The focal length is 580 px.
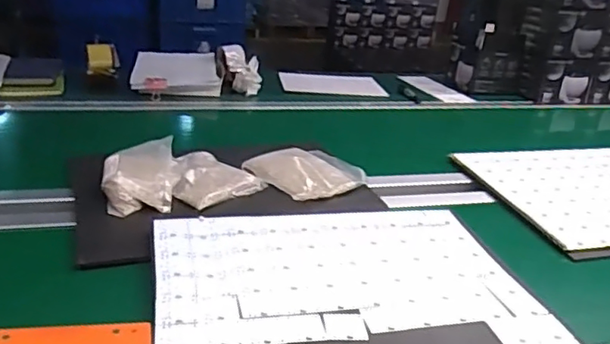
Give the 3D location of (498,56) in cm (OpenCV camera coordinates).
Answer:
(54.5, -32.5, 163.7)

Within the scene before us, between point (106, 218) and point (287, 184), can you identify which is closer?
point (106, 218)

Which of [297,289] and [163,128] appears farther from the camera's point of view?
[163,128]

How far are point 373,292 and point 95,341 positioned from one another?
34.1 cm

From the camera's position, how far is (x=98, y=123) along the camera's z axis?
140.3 cm

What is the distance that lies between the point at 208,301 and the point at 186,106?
84.6 cm

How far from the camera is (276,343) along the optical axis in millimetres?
637

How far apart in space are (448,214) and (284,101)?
676 millimetres

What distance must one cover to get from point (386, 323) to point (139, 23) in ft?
6.986

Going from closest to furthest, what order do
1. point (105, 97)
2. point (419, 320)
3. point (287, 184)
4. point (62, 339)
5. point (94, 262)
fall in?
point (62, 339), point (419, 320), point (94, 262), point (287, 184), point (105, 97)

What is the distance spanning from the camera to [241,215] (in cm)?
87.5

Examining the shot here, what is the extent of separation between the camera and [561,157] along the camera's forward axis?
1230mm

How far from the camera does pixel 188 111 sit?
1.463 meters

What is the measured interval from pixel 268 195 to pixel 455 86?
98.1cm

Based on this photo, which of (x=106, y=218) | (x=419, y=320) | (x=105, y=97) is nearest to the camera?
(x=419, y=320)

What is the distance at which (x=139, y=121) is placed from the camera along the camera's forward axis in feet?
4.660

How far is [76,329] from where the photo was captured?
553mm

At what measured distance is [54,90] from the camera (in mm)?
1389

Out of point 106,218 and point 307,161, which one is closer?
point 106,218

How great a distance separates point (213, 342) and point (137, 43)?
2123 mm

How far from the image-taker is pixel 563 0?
4.957ft

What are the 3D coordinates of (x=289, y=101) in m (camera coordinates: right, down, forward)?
(-0.040, -0.181, 1.483)

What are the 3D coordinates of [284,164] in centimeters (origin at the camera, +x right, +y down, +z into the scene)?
(-3.5, -1.4, 102.8)
